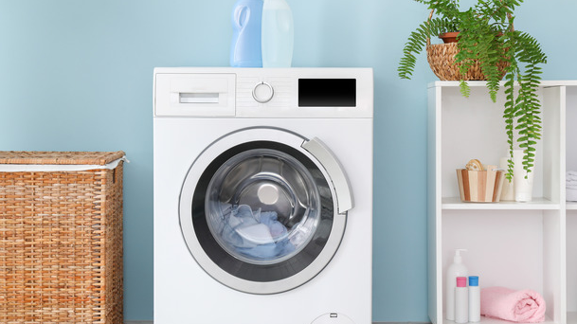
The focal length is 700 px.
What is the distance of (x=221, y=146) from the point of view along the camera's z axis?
2189 mm

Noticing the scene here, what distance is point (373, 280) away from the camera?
265 cm

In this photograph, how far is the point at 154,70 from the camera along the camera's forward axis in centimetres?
223

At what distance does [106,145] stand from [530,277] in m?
1.67

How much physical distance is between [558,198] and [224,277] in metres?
1.15

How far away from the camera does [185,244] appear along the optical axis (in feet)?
7.30

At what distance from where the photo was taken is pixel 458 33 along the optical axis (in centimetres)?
230

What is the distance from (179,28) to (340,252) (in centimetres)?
107

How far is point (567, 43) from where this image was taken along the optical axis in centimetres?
259

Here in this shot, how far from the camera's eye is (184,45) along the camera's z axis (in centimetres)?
266

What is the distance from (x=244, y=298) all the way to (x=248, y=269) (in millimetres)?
99

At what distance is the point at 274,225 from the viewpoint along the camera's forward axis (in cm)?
223

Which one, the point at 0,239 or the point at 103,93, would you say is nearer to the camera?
the point at 0,239

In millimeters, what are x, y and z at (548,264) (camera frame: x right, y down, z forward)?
(941, 373, 2519)

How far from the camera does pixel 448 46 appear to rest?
231 cm

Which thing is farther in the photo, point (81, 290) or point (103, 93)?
point (103, 93)

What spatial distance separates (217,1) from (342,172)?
90 cm

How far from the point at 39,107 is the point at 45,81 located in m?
0.10

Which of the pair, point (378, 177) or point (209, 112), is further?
point (378, 177)

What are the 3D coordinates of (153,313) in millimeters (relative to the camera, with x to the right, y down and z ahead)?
(-521, 581, 2695)

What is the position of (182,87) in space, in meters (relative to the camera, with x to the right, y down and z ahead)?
(-0.33, -0.23, 2.22)
